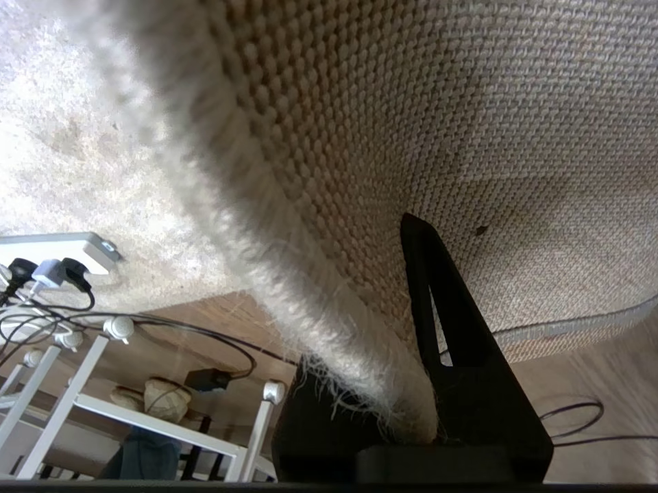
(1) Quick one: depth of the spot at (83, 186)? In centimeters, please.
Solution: Its depth is about 50.4 centimetres.
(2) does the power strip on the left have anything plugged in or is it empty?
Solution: It has plugs in it.
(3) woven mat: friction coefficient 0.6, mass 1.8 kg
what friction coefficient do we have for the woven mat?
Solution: The woven mat's friction coefficient is 0.6.
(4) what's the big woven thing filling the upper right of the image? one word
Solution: rug
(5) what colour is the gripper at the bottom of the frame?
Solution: black
